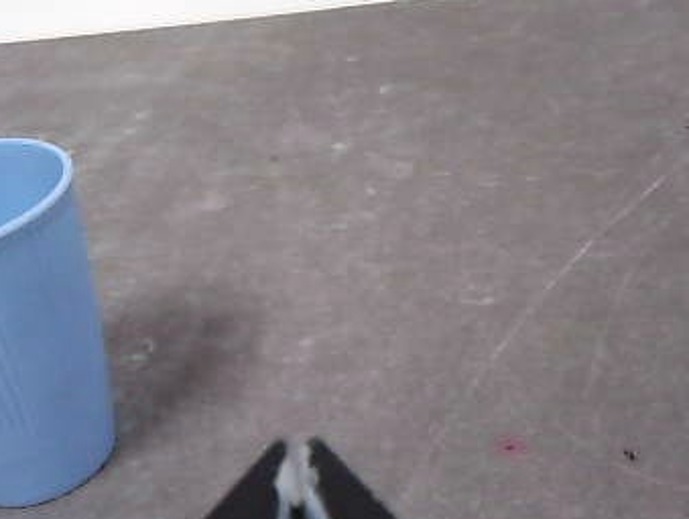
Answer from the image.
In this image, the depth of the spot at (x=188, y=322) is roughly thirty-nine centimetres.
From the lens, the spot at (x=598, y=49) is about fifty-nine centimetres away.
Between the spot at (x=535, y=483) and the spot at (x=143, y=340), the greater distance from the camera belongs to the spot at (x=143, y=340).
